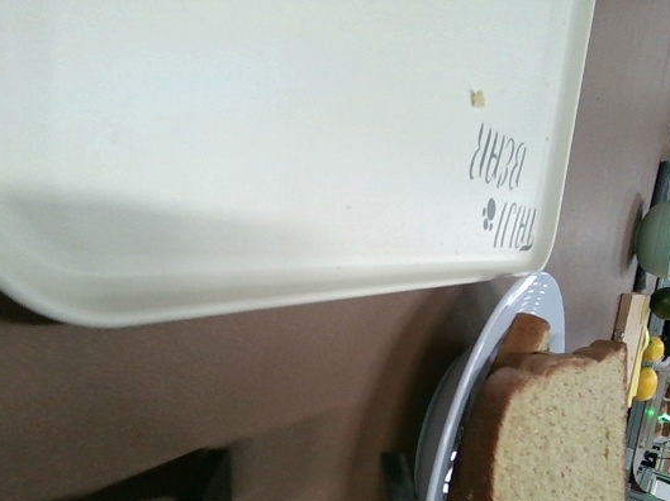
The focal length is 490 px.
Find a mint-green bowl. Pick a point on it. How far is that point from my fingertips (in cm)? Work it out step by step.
Where the fingertips would meet: pixel (304, 494), depth: about 16.4 cm
Mint-green bowl: pixel (659, 233), depth: about 78.7 cm
Forward = object depth - fingertip depth = 78.7 - 16.4 = 62.3 cm
Right of the fingertips: about 53.3 cm
Down from the fingertips: about -18.5 cm
Distance = sqrt(forward^2 + right^2 + down^2) = sqrt(62.3^2 + 53.3^2 + (-18.5)^2) = 84.1 cm
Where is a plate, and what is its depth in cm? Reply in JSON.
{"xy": [536, 294], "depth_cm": 29.1}
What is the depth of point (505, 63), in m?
0.27
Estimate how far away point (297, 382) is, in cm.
18.0
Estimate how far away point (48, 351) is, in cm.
10.9
